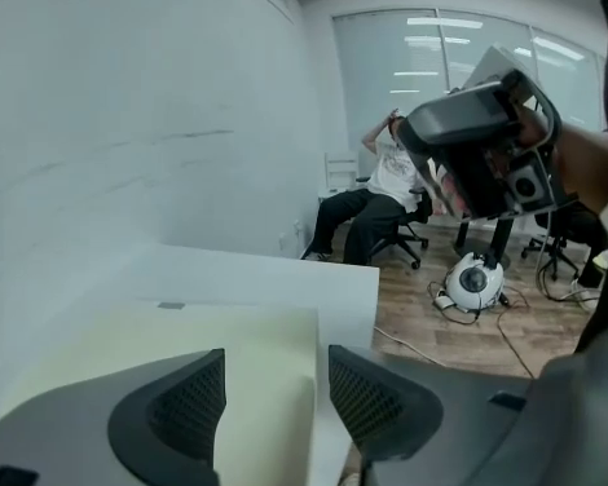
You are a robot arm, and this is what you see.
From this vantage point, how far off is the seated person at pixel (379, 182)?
~134.5 cm
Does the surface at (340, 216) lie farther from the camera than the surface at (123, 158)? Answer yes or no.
Yes
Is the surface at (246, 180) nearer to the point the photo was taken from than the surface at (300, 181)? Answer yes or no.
Yes
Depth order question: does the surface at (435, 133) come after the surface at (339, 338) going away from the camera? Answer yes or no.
No
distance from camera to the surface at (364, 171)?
~215.3 cm
